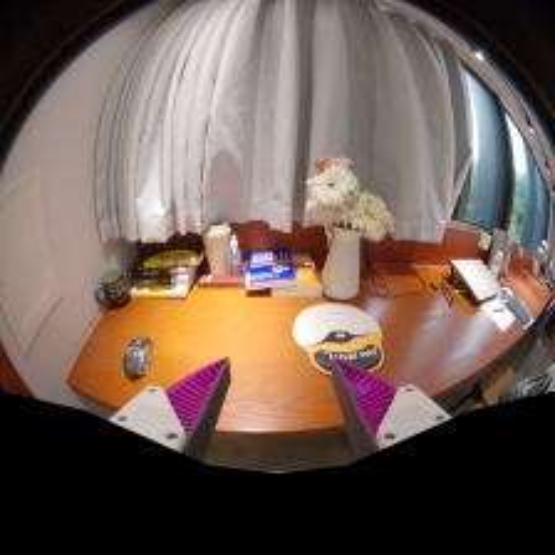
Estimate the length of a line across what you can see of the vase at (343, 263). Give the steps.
Physical size ≈ 10.2 cm
Edges: (325, 263), (360, 263)
Size in the image = 360 - 325 = 35 px
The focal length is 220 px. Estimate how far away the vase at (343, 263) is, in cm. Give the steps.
Depth = focal length × physical size / size in the image = 220 × 10.2 / 35 = 64.1 cm
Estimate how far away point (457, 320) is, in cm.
51.9
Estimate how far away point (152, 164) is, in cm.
45.4
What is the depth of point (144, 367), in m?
0.38
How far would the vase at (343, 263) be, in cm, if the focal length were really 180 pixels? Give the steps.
Depth = focal length × physical size / size in the image = 180 × 10.2 / 35 = 52.5 cm
